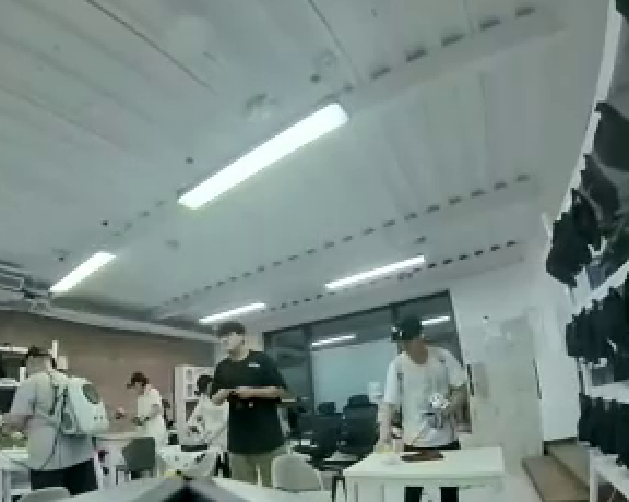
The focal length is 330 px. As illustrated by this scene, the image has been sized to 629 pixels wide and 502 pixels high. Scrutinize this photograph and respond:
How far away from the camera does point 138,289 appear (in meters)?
4.25

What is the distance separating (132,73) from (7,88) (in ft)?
2.46

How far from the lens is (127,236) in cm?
290.2

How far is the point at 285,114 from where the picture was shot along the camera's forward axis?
2.19m

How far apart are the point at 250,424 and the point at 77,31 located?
2.66 metres

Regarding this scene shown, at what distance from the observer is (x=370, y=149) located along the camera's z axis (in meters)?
2.69

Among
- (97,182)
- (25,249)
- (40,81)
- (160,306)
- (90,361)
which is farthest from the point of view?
(160,306)

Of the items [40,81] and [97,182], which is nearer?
[40,81]

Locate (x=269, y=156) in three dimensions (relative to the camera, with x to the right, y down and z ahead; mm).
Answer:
(-243, -561, 1962)

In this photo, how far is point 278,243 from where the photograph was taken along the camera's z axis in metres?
3.84

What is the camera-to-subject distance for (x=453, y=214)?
3.67 metres

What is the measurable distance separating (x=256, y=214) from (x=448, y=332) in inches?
139.18

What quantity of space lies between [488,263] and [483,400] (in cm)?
194.3

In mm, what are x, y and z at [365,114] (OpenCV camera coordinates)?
(335, -824, 2089)

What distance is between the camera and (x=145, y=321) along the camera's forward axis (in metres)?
4.76

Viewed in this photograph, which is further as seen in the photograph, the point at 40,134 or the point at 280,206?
the point at 280,206

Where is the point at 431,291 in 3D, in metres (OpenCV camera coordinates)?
(1.802, 0.573, 5.257)

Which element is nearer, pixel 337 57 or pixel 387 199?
pixel 337 57

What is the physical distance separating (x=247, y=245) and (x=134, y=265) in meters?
1.43

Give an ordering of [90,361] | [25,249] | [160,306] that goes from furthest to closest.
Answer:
[160,306], [90,361], [25,249]

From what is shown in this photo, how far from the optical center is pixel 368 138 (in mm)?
2564

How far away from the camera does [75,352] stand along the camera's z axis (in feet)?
12.29

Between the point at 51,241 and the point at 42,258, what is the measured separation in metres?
0.48
